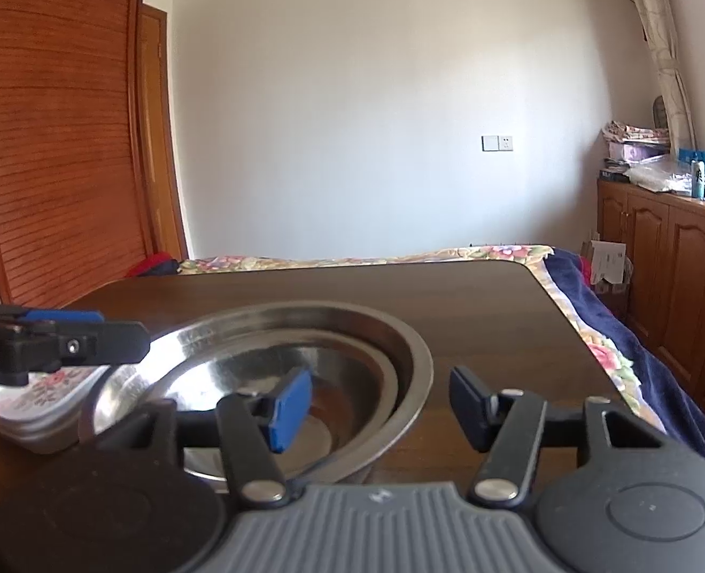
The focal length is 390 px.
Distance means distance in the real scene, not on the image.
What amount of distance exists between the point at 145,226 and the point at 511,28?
2044mm

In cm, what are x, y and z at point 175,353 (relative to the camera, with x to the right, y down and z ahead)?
(-9.3, 3.5, 19.0)

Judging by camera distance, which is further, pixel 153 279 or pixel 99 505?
pixel 153 279

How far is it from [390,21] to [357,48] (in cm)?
24.2

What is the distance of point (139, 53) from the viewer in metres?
1.168

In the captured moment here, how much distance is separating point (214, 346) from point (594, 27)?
8.059 feet

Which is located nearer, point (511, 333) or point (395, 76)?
point (511, 333)

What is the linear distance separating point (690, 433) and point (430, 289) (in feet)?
1.659

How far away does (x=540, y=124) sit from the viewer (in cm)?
182.4

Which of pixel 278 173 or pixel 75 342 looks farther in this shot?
pixel 278 173

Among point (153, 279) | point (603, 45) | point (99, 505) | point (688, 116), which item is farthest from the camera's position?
point (603, 45)

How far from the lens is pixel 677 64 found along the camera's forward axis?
1173 mm

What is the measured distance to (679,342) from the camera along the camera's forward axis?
109.1 centimetres

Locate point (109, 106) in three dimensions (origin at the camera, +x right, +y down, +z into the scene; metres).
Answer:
(-0.884, -0.633, 1.103)

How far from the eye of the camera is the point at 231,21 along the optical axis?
1.928m

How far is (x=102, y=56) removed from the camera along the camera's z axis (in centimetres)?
101.1

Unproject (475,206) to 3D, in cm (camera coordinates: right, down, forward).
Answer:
(66.8, -44.2, 204.6)

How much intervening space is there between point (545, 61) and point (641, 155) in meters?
0.731

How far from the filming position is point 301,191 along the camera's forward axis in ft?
7.238

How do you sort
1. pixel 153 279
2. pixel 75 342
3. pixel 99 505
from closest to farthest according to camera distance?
1. pixel 99 505
2. pixel 75 342
3. pixel 153 279

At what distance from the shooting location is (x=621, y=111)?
65.93 inches

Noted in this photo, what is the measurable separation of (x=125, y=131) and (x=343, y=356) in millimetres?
1464

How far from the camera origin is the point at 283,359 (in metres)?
0.194
